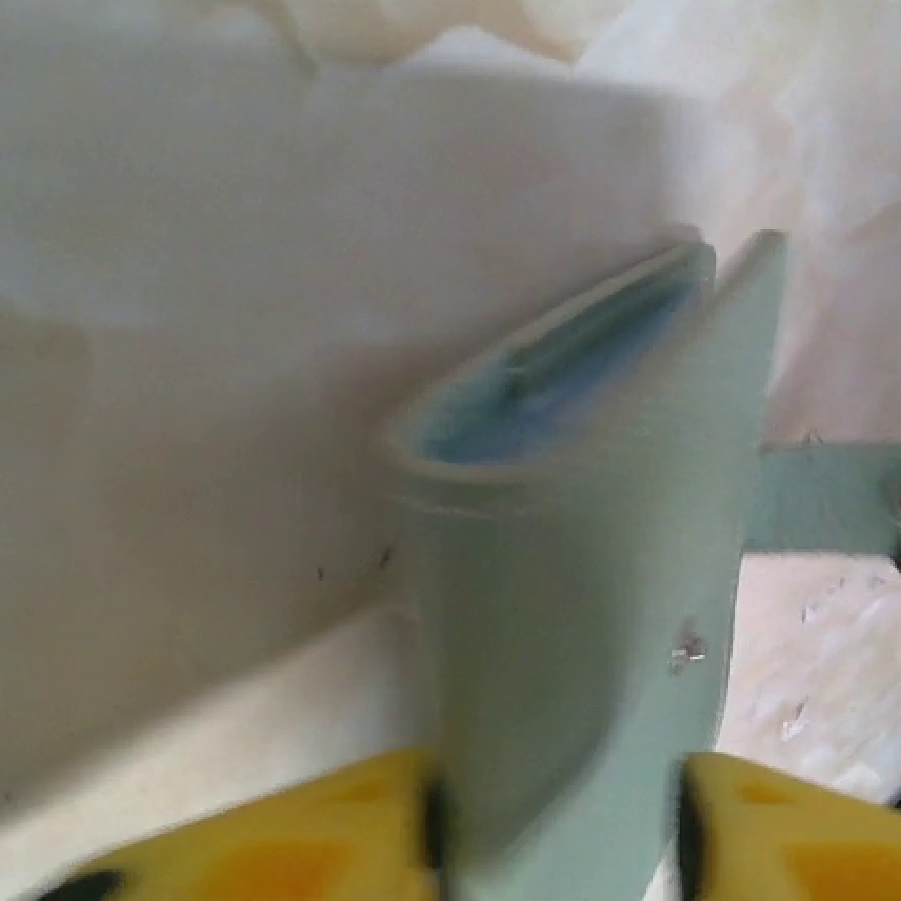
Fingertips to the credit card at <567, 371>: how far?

Approx. 2.1 inches.

